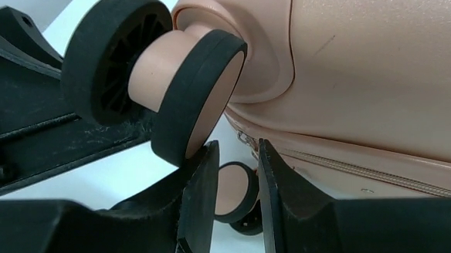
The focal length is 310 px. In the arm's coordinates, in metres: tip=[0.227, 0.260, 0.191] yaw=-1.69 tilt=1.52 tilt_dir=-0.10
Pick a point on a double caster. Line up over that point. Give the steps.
Double caster: at (154, 68)
Spot straight below the gripper: (238, 148)
Error right in the picture ≈ -0.011 m
Error up in the picture ≈ 0.003 m
Picture right, in the arm's axes = (cos(yaw), sin(yaw)) = (cos(-1.69), sin(-1.69)) = (-0.119, -0.993)
Picture up, in the arm's axes = (-sin(yaw), cos(yaw)) = (0.993, -0.119)
Move = error right * picture right + error up * picture up = -0.011 * (-0.119, -0.993) + 0.003 * (0.993, -0.119) = (0.004, 0.011) m
New position = tip + move = (0.227, 0.260) + (0.004, 0.011) = (0.231, 0.271) m
Length of the move = sqrt(0.004^2 + 0.011^2) = 0.012 m
Lined up before moving (within 0.02 m)? 0.012 < 0.02, so yes
